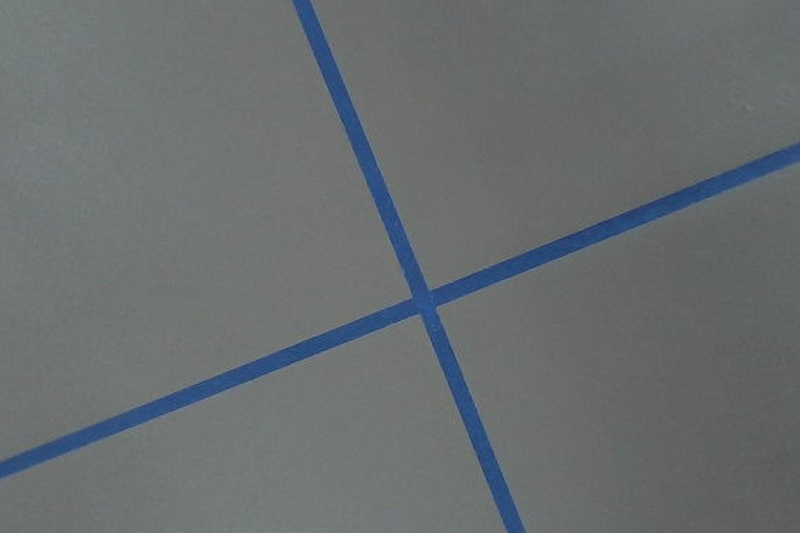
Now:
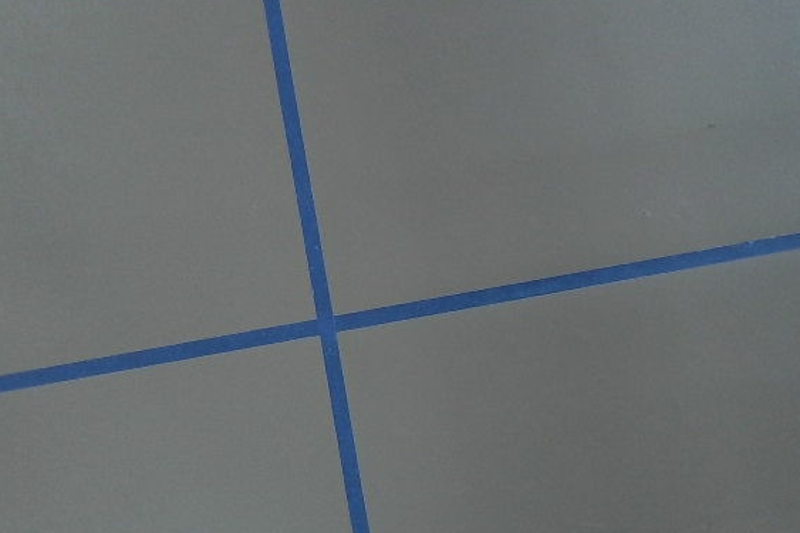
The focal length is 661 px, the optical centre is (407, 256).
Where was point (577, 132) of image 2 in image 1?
[651, 36]
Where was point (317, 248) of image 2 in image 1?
[397, 224]
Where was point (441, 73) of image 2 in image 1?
[487, 8]
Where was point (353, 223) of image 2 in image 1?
[428, 191]
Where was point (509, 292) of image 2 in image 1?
[610, 226]
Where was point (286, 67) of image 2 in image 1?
[323, 43]
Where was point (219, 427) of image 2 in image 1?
[339, 426]
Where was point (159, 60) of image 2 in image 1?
[195, 68]
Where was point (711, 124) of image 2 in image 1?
out of view
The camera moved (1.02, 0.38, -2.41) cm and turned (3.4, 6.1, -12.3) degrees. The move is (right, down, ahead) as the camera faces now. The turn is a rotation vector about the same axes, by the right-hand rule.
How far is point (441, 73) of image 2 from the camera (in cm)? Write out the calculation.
Match in image 1: (487, 8)
Lens distortion: small
Without the rotation = (487, 8) rotated by (-3.4, -6.1, 12.3) degrees = (461, 68)
Parallax in x = 461 - 441 = 20 px
Pixels from centre = 461 - 407 = 54 px
Depth = (focal length × move right - pixels from centre × move ahead) / parallax = (661 × 1.02 - 54 × (-2.41)) / 20 = (674.22 - (-130.14)) / 20 = 804.36 / 20 = 40.2 cm
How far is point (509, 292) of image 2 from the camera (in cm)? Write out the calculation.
Match in image 1: (610, 226)
Lens distortion: small
Without the rotation = (610, 226) rotated by (-3.4, -6.1, 12.3) degrees = (533, 301)
Parallax in x = 533 - 509 = 24 px
Pixels from centre = 533 - 407 = 126 px
Depth = (focal length × move right - pixels from centre × move ahead) / parallax = (661 × 1.02 - 126 × (-2.41)) / 24 = (674.22 - (-303.66)) / 24 = 977.88 / 24 = 40.7 cm
